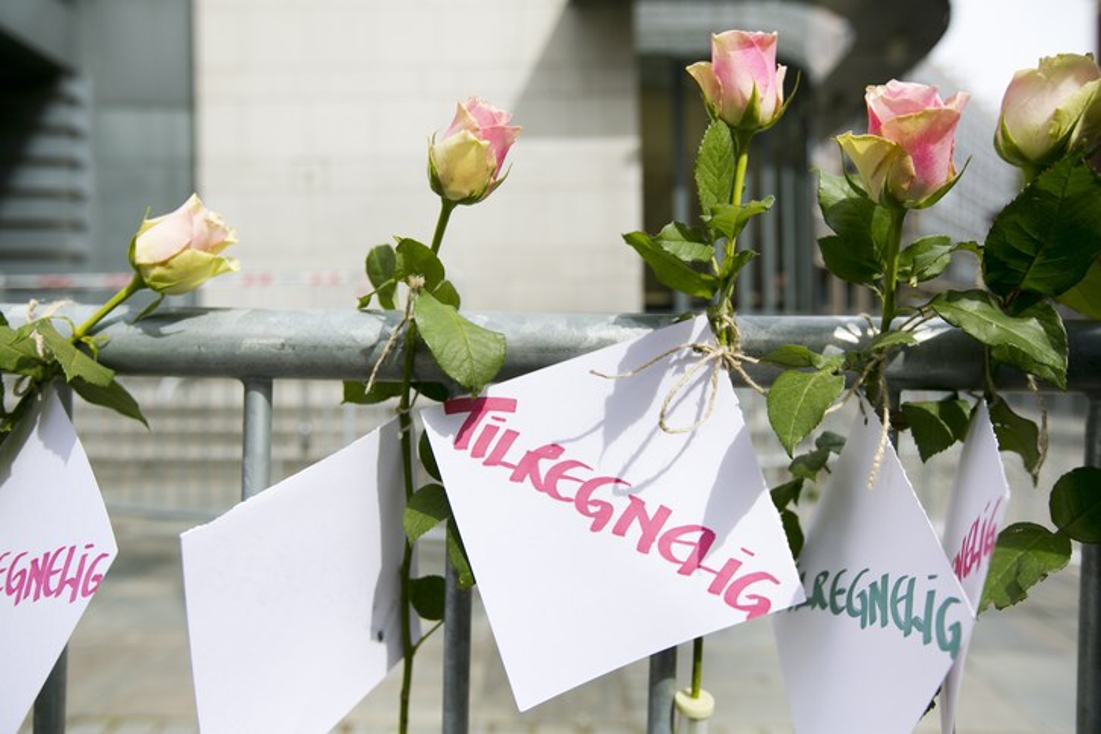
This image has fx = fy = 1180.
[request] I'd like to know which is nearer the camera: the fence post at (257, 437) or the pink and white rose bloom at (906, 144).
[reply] the pink and white rose bloom
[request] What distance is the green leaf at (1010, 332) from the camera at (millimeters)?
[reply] 526 mm
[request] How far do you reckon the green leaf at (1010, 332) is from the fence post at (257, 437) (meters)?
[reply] 0.383 m
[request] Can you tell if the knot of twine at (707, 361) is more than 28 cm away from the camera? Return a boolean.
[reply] true
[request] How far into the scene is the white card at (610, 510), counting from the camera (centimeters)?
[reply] 56.7 cm
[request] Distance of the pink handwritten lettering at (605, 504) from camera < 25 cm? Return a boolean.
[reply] false
